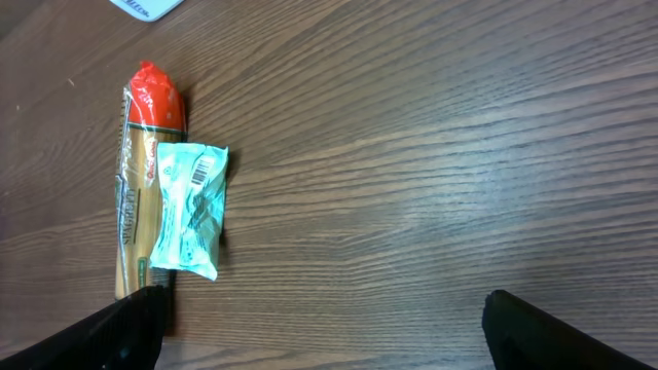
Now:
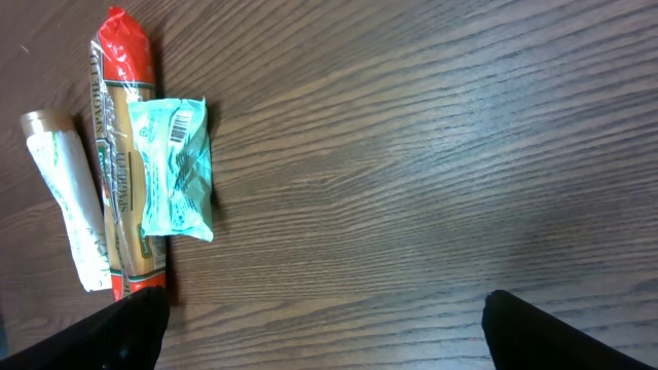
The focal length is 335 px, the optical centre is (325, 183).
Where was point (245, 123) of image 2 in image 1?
[270, 175]
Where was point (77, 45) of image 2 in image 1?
[121, 85]
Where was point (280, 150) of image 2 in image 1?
[301, 204]
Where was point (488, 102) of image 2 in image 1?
[500, 184]
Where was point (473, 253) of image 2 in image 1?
[479, 324]
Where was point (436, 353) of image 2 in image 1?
out of view
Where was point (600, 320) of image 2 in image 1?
out of view
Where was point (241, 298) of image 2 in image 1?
[246, 343]
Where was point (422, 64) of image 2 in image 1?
[440, 143]
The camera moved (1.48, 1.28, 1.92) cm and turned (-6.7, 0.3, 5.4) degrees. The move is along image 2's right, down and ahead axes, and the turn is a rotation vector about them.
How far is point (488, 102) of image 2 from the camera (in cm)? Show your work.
In image 1: (500, 184)
Lens distortion: small
Without the rotation = (500, 184) rotated by (6.7, -0.3, -5.4) degrees = (497, 128)
Disparity in y = 128 − 102 = 26 px
Pixels from centre = 128 − 183 = -55 px
Depth = (focal length × move down − pixels from centre × move ahead) / disparity = (335 × 1.28 − (-55) × 1.92) / 26 = (428.8 − (-105.6)) / 26 = 534.4 / 26 = 20.6 cm
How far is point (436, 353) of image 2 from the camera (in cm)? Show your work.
In image 1: out of view, so can't triangulate
Estimated depth ≈ 22.5 cm
